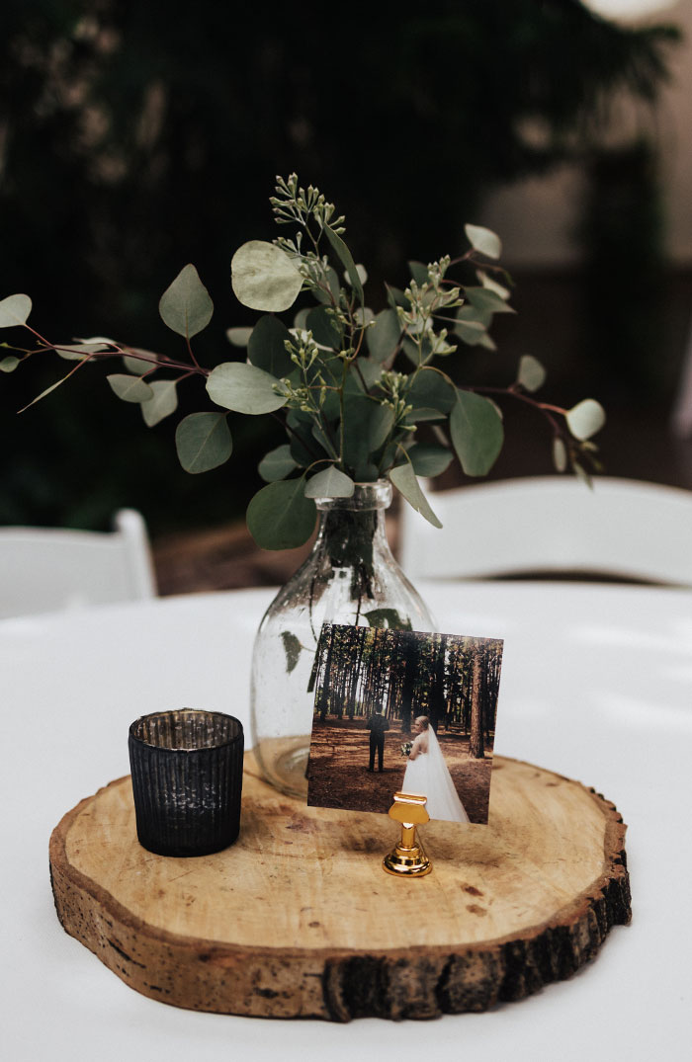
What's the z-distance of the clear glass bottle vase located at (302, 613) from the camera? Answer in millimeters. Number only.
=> 921
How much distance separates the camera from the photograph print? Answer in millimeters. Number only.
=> 857
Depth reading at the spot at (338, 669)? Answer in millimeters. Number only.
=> 868
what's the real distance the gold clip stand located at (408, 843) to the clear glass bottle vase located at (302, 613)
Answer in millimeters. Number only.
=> 160
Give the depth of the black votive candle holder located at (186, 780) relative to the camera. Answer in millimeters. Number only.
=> 839
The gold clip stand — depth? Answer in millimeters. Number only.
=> 843
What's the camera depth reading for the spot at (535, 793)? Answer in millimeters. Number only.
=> 943
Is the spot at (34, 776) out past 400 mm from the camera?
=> yes
